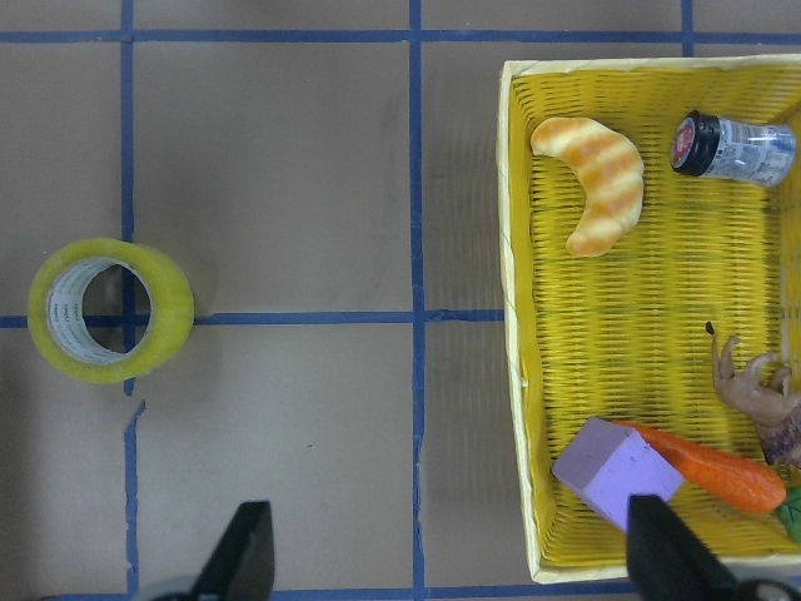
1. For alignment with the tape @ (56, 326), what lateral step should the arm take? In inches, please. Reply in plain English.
I need to move sideways to line up with the tape, and the move is 11.1 in to the left.
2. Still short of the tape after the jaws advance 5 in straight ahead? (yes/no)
Yes
